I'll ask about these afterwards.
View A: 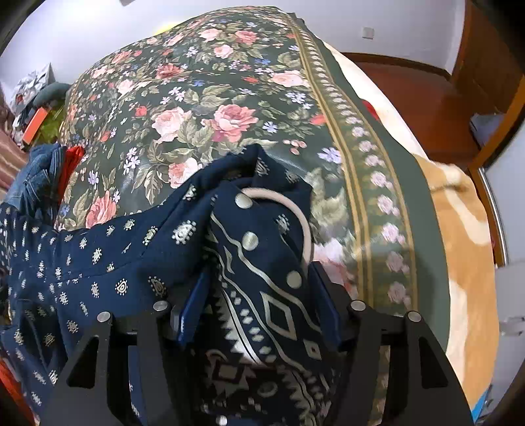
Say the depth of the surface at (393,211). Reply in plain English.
Looks like 10.4 centimetres.

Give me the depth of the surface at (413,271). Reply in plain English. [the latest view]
I'd say 8.6 centimetres.

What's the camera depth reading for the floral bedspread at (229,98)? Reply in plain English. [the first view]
18.8 centimetres or so.

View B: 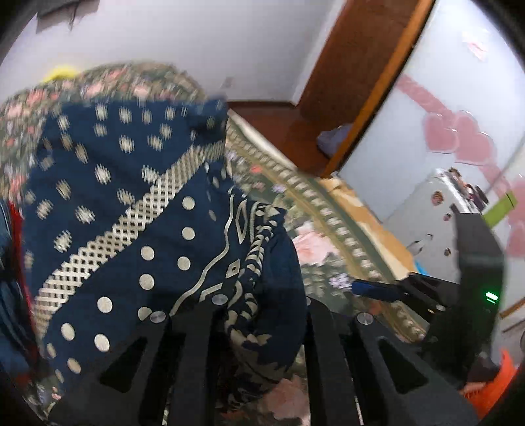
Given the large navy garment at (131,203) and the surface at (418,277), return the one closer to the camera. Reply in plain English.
The large navy garment at (131,203), I think.

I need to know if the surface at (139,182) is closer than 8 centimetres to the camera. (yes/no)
no

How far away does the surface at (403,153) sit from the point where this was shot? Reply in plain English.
It's about 81.4 centimetres away.

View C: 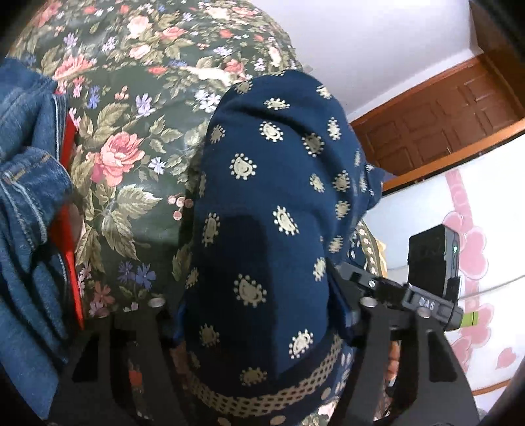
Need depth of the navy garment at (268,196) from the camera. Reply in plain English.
Roughly 8.5 centimetres from the viewpoint.

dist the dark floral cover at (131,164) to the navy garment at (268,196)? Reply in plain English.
Roughly 10.7 centimetres.

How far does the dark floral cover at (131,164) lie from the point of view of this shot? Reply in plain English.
It's roughly 12.0 centimetres from the lens.

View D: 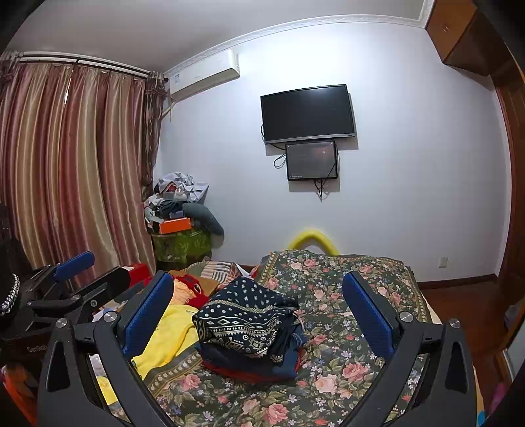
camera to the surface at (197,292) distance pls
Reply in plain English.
Approximately 79.6 centimetres.

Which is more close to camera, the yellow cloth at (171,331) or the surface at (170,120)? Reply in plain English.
the yellow cloth at (171,331)

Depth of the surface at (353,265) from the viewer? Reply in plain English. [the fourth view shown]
84.3 centimetres or so.

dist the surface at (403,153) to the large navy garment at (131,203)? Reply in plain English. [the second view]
Just about 110.4 centimetres.

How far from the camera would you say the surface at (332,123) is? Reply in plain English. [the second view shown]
171.0 centimetres.

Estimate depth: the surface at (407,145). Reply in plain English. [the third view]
Roughly 138.8 centimetres from the viewpoint.

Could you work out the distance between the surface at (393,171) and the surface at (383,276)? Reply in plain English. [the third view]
Approximately 158.9 centimetres.

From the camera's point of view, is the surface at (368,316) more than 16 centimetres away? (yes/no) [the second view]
no

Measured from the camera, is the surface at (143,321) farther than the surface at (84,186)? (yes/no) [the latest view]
no

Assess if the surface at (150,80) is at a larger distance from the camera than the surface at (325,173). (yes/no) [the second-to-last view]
yes

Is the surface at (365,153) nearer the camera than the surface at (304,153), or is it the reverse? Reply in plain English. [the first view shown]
Going with the surface at (365,153).

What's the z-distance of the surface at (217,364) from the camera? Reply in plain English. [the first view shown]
9.1 centimetres or so.

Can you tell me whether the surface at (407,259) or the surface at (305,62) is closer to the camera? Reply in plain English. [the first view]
The surface at (407,259).

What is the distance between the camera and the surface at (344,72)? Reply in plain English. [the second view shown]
Approximately 138.9 centimetres.

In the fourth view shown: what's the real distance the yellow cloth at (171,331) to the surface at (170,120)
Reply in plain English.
approx 226.5 centimetres

